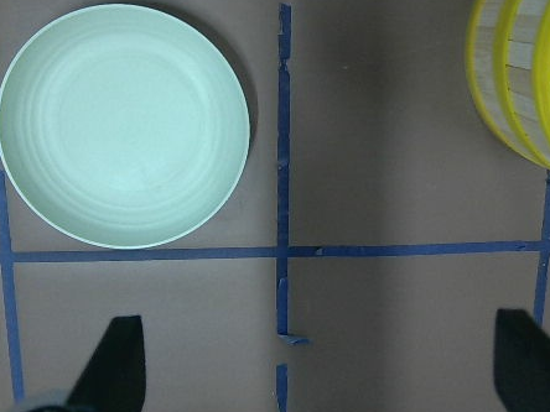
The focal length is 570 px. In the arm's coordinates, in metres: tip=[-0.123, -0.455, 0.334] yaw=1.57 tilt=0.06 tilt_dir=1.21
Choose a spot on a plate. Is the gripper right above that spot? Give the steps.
Plate: pixel (123, 111)
Going straight down, the gripper lands at: (266, 138)
Error right in the picture: about -0.119 m
Error up in the picture: about 0.028 m
Picture right, in the arm's axes = (cos(yaw), sin(yaw)) = (cos(1.57), sin(1.57)) = (0.001, 1.000)
Picture up, in the arm's axes = (-sin(yaw), cos(yaw)) = (-1.000, 0.001)
Move = error right * picture right + error up * picture up = -0.119 * (0.001, 1.000) + 0.028 * (-1.000, 0.001) = (-0.028, -0.119) m
Goal = tip + move = (-0.123, -0.455) + (-0.028, -0.119) = (-0.151, -0.574) m
Length of the move = sqrt((-0.028)^2 + (-0.119)^2) = 0.122 m
Lined up (within 0.02 m)? 0.122 >= 0.02, so no
